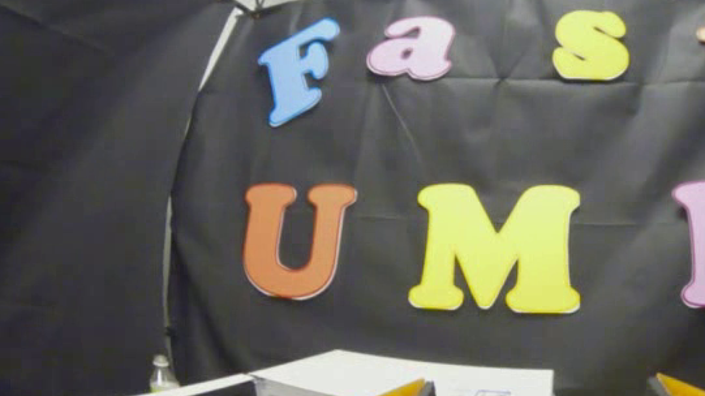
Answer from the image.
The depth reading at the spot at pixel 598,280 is 69 cm.
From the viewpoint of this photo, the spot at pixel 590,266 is 70 cm away.
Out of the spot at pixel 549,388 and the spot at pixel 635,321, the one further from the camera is the spot at pixel 635,321.
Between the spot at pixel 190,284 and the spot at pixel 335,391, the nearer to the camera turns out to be the spot at pixel 335,391.
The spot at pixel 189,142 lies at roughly 117 cm from the camera.
